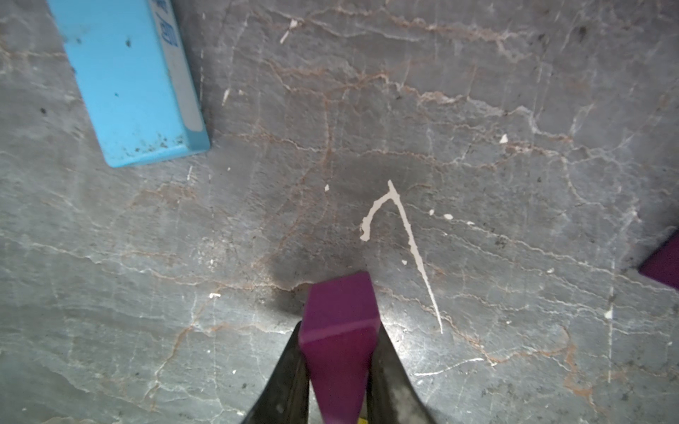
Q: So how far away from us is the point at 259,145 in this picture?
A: 0.089 m, roughly.
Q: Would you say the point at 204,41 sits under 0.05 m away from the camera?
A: no
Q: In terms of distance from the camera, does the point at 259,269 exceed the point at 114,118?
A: yes
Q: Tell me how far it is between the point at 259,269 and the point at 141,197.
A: Around 0.052 m.
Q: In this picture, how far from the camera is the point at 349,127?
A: 0.089 m, roughly.
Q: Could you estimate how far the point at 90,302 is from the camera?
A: Depth: 0.101 m.
